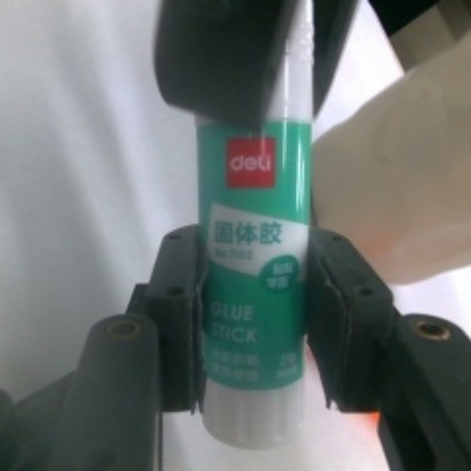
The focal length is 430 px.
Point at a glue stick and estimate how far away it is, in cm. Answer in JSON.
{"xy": [254, 161], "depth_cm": 8.1}
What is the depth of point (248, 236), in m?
0.085
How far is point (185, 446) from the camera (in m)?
0.133
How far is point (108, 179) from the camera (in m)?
0.157
